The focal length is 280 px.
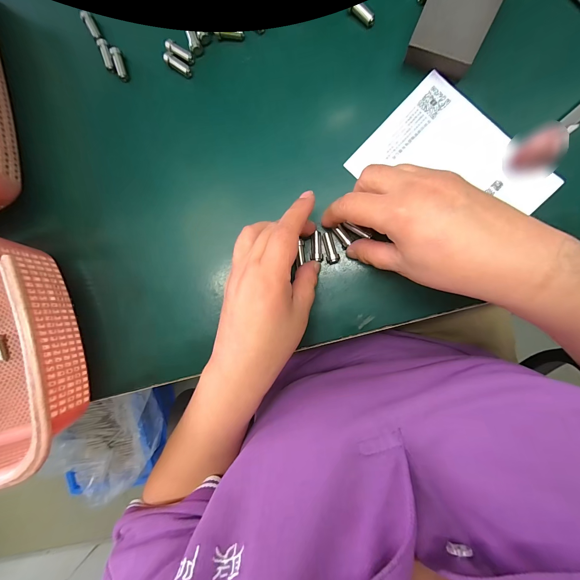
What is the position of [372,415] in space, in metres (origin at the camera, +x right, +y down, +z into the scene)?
(0.057, 0.087, 0.191)

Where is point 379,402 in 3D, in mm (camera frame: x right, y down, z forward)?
(65, 81, 199)

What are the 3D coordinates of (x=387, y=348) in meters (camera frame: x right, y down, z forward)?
(0.121, 0.072, 0.345)

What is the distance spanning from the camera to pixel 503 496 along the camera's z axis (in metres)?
0.154

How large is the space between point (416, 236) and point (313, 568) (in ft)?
0.613

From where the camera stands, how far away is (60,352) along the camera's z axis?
0.241 metres

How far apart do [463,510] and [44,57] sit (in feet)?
1.836

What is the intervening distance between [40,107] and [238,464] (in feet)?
1.373

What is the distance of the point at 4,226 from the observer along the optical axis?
0.894 feet

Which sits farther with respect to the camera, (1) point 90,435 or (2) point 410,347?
(1) point 90,435

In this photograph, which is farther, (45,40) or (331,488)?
(45,40)

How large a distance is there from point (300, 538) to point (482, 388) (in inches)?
5.93

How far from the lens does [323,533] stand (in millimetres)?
151

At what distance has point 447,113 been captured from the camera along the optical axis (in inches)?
9.11

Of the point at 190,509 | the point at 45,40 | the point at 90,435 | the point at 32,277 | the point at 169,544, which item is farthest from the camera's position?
the point at 90,435

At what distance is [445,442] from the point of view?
178 mm

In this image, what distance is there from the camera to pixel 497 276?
0.155 metres

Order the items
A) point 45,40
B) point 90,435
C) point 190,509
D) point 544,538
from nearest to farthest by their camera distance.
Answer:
point 544,538 → point 190,509 → point 45,40 → point 90,435

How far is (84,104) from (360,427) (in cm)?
46.4

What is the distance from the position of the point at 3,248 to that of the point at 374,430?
0.316 meters

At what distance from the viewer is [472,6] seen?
200 millimetres

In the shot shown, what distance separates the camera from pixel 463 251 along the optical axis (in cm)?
15.8

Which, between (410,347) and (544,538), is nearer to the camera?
(544,538)
